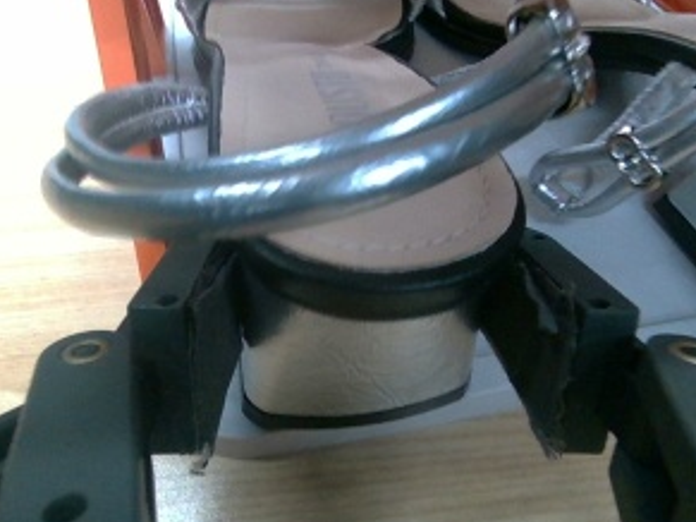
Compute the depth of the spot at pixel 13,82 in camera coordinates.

Around 19.6 centimetres

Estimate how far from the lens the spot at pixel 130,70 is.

Around 9.5 centimetres

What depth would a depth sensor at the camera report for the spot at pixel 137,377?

Around 6.8 centimetres

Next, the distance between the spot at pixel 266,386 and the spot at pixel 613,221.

Around 12.4 centimetres

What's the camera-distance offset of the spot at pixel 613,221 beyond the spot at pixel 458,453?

Around 4.2 centimetres

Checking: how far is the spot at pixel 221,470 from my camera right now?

Around 11.3 centimetres

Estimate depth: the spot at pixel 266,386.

Around 9.4 centimetres

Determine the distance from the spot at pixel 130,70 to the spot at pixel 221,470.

Around 8.5 centimetres

